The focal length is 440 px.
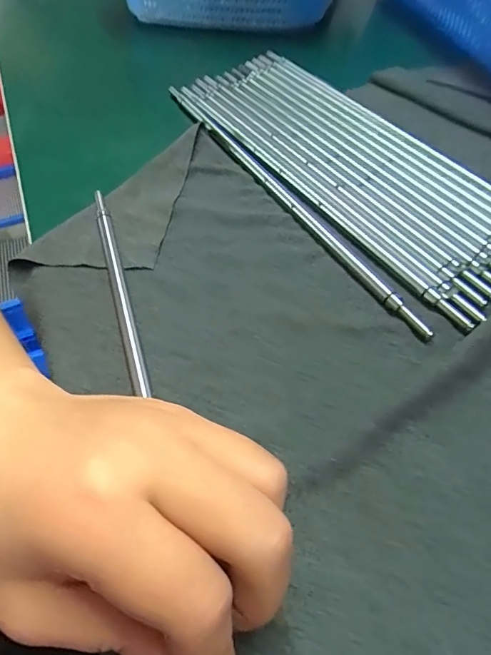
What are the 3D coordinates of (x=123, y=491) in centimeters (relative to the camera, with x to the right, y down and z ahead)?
(-3.0, 4.0, 10.8)

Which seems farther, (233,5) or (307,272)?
(233,5)

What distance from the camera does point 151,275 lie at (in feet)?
0.758

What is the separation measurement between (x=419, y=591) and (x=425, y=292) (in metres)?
0.127

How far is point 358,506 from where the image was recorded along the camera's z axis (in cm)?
16.0

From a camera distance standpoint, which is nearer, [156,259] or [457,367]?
[457,367]

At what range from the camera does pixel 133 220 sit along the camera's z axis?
256 millimetres

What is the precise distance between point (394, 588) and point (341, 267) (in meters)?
0.145

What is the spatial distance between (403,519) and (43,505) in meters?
0.119

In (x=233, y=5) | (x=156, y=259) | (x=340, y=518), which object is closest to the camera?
(x=340, y=518)

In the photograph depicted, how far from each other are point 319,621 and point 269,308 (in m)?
0.129

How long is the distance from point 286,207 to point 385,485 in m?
0.163

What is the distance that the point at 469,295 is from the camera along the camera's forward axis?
0.694 ft

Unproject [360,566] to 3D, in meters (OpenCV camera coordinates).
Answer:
(0.039, 0.080, 0.147)

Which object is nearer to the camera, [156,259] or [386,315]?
[386,315]

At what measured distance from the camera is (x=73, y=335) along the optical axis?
20.8cm

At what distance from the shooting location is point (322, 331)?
0.208 meters

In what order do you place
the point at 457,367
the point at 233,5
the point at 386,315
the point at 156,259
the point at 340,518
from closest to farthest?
the point at 340,518
the point at 457,367
the point at 386,315
the point at 156,259
the point at 233,5

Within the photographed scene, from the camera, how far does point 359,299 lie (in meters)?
0.217

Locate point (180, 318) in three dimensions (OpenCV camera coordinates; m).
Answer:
(-0.031, -0.004, 0.213)

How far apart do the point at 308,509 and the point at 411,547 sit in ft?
0.119

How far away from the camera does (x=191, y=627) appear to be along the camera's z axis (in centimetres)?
10.3

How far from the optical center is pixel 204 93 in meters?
0.332
